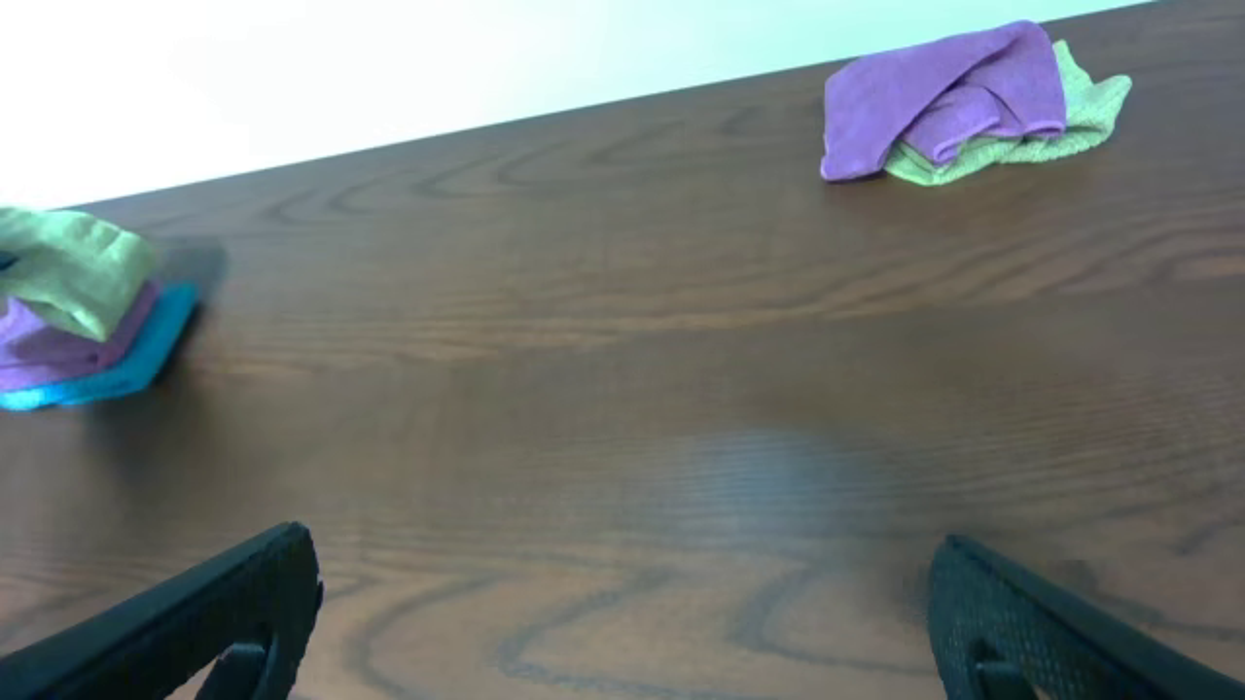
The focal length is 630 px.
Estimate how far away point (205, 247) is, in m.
0.724
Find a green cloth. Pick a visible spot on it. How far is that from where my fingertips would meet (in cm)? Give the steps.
Where the fingertips would meet: at (615, 579), depth ~ 9.5 cm
Green cloth: at (84, 265), depth ~ 52.3 cm
Forward = object depth - fingertip depth = 52.3 - 9.5 = 42.8 cm
Right of the fingertips ~ -44.6 cm
Down from the fingertips ~ -10.4 cm
Total distance = sqrt(forward**2 + right**2 + down**2) = sqrt(42.8**2 + (-44.6)**2 + (-10.4)**2) = 62.7 cm
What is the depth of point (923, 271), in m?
0.460
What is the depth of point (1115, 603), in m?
0.308
